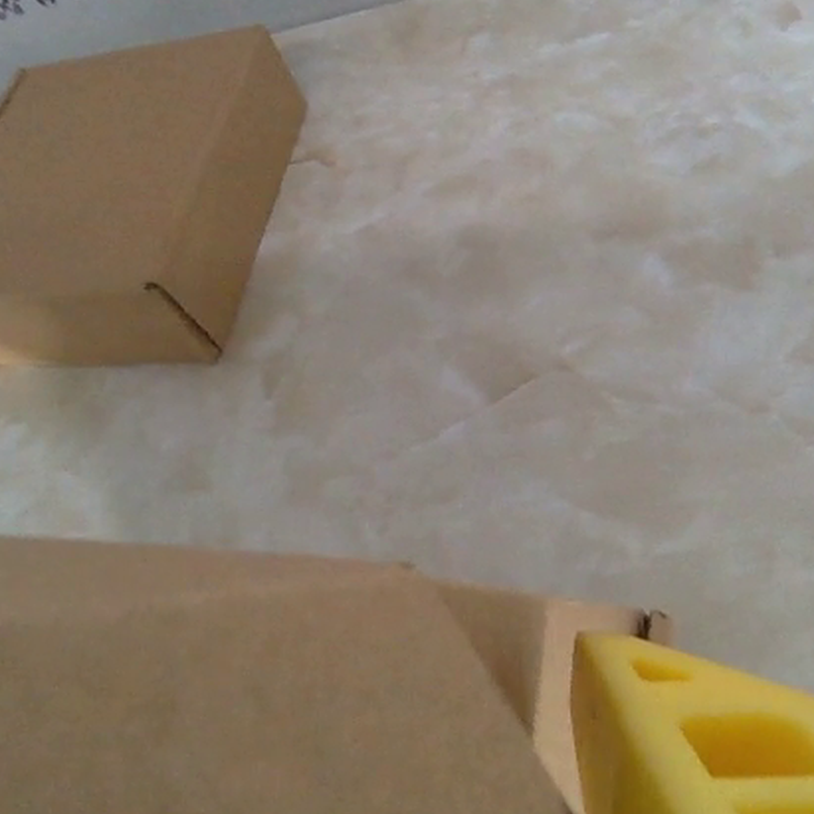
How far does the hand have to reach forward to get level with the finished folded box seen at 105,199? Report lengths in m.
0.266 metres
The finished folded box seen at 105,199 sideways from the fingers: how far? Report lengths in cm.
left 14.3 centimetres
